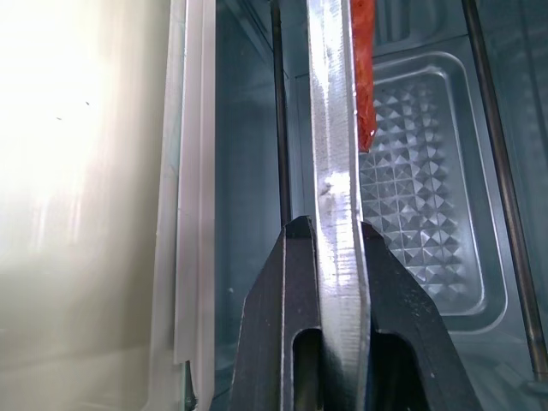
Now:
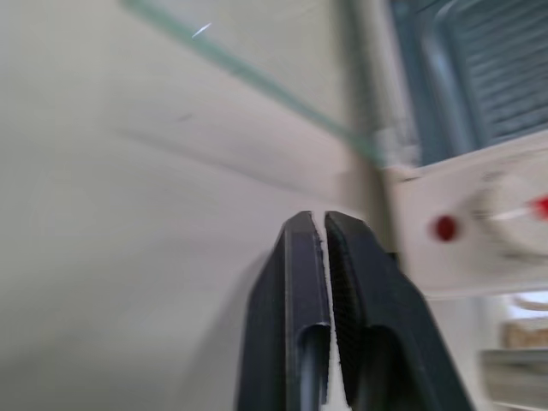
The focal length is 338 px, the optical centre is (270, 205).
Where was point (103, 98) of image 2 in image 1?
out of view
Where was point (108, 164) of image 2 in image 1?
out of view
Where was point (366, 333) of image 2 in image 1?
on the gripper
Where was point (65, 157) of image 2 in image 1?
out of view
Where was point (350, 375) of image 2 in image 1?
on the gripper
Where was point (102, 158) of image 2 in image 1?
out of view
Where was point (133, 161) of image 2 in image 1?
out of view
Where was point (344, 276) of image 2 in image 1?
on the gripper
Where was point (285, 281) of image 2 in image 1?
on the gripper
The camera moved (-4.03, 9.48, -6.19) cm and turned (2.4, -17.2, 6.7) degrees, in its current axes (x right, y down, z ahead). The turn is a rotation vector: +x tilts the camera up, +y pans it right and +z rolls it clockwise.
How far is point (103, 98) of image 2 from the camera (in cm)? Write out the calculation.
Match in image 1: out of view, so can't triangulate
Estimated depth ≈ 9.9 cm
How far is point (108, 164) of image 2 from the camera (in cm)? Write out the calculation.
Match in image 1: out of view, so can't triangulate
Estimated depth ≈ 9.5 cm
